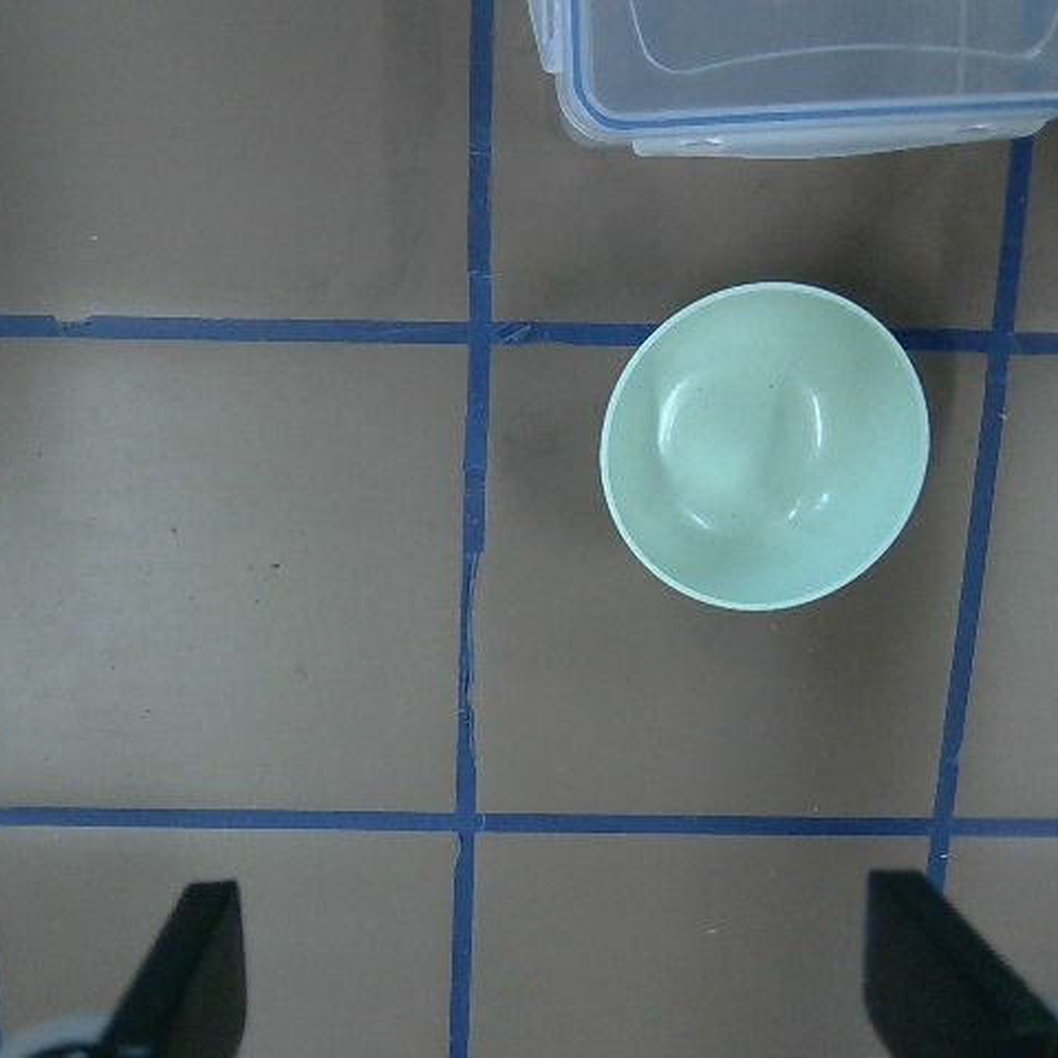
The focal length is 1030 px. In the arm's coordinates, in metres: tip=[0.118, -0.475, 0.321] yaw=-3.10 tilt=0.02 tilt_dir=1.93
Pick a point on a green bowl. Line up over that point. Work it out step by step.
Green bowl: pixel (763, 446)
Where the gripper would land: (494, 560)
Error right in the picture ≈ 0.125 m
Error up in the picture ≈ 0.051 m
Picture right, in the arm's axes = (cos(yaw), sin(yaw)) = (cos(-3.10), sin(-3.10)) = (-0.999, -0.042)
Picture up, in the arm's axes = (-sin(yaw), cos(yaw)) = (0.042, -0.999)
Move = error right * picture right + error up * picture up = 0.125 * (-0.999, -0.042) + 0.051 * (0.042, -0.999) = (-0.123, -0.056) m
New position = tip + move = (0.118, -0.475) + (-0.123, -0.056) = (-0.005, -0.531) m
Distance to move = sqrt((-0.123)^2 + (-0.056)^2) = 0.135 m
Lined up before moving (within 0.02 m)? 0.135 >= 0.02, so no
